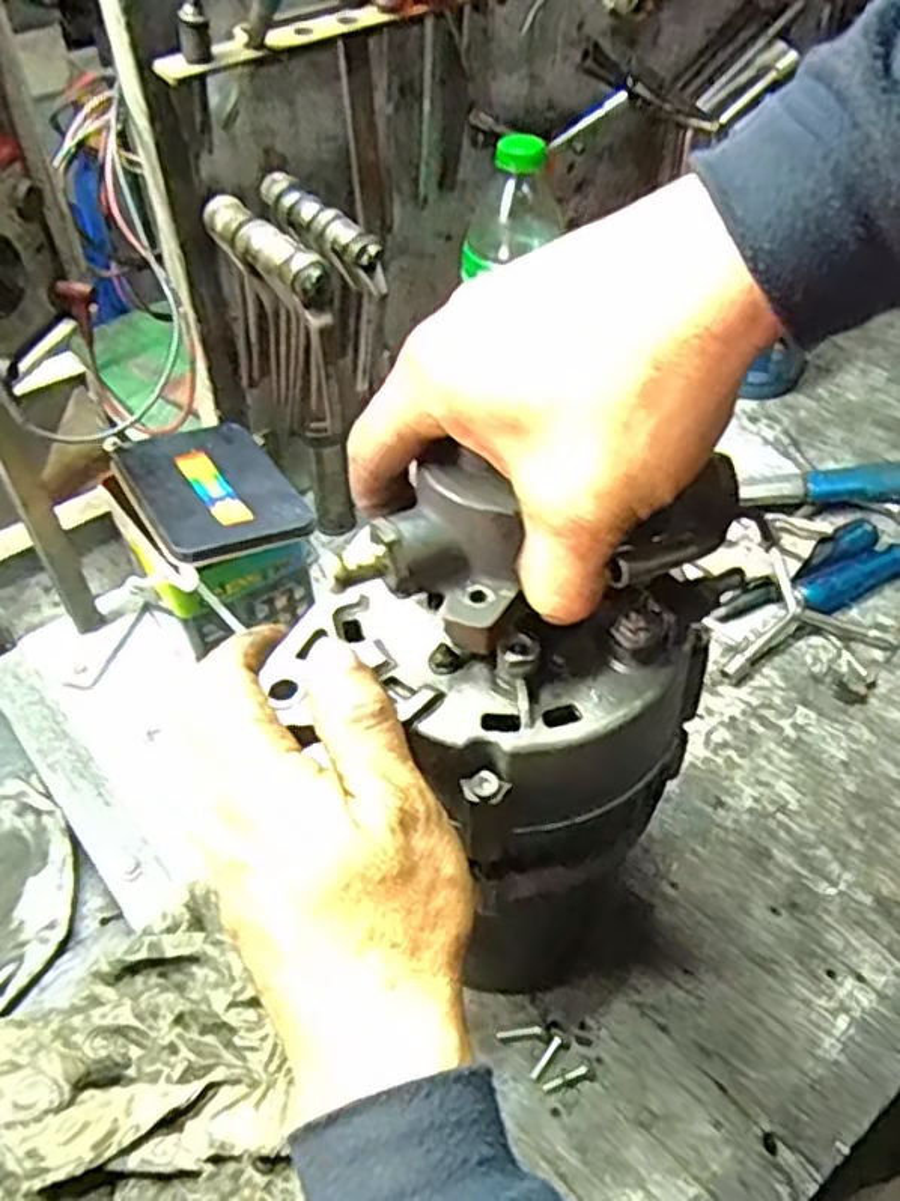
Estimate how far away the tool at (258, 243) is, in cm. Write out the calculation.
Edges: (204, 206), (323, 291)
Real size across the view ≈ 8.6 cm
Size in pixels = √((323 − 204)² + (291 − 206)²) = 146 px
Focal length ≈ 930 px
Depth = focal length × real size / size in pixels = 930 × 8.6 / 146 = 54.8 cm
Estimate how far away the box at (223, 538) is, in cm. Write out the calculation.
Edges: (178, 431), (286, 624)
Real size across the view ≈ 14.4 cm
Size in pixels = √((286 − 178)² + (624 − 431)²) = 221 px
Depth = focal length × real size / size in pixels = 930 × 14.4 / 221 = 60.6 cm
